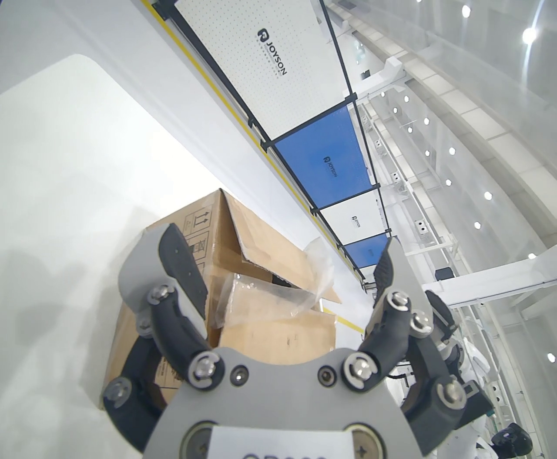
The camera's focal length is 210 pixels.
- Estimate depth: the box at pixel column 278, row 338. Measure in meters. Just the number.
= 0.248
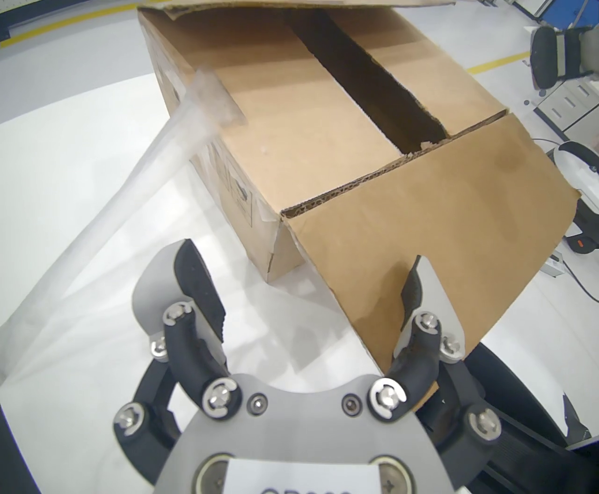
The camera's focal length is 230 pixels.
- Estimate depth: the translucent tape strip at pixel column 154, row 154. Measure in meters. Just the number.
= 0.144
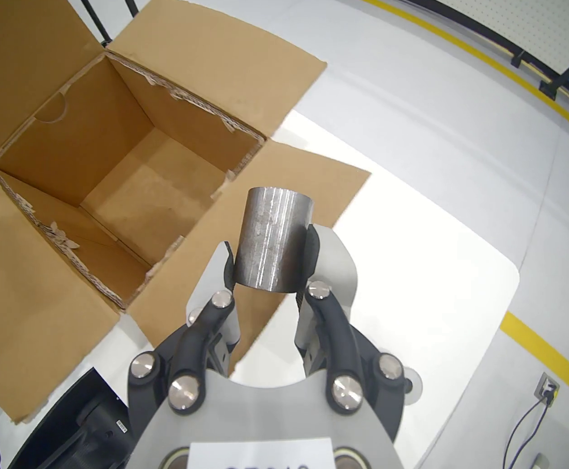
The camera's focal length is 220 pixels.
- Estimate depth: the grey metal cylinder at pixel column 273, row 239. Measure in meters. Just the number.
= 0.105
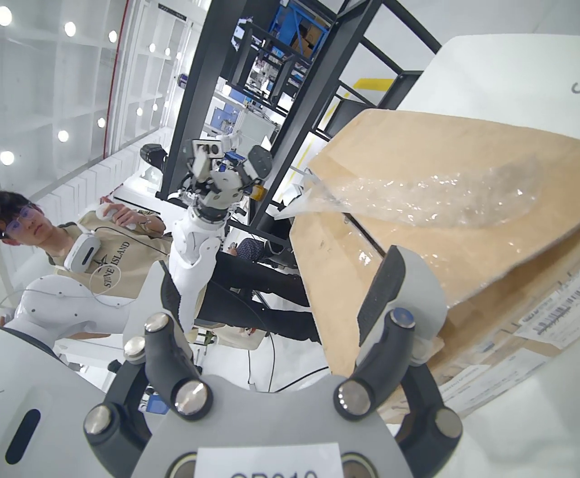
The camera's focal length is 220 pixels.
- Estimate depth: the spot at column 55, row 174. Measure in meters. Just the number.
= 3.899
